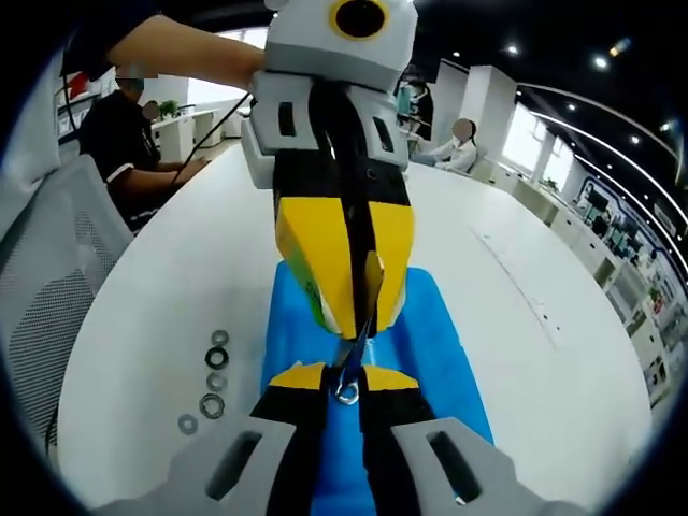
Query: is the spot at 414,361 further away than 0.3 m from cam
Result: nope
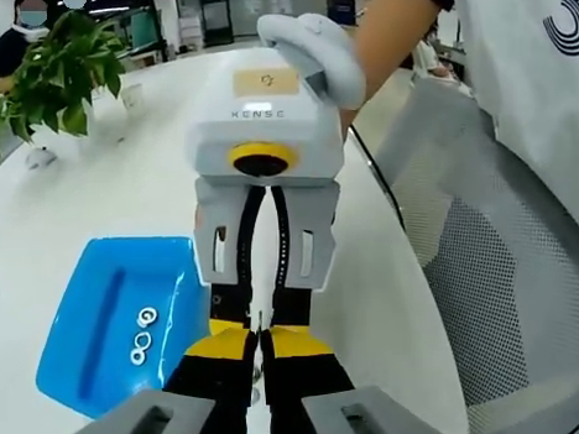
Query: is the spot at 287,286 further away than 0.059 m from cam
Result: yep
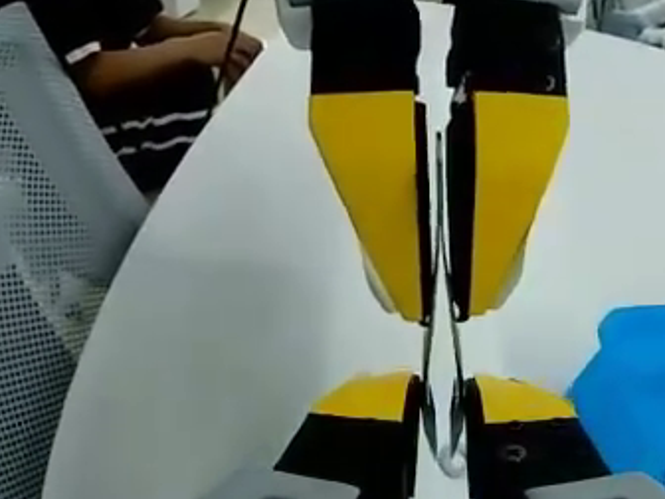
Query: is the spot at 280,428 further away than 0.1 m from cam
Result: yep
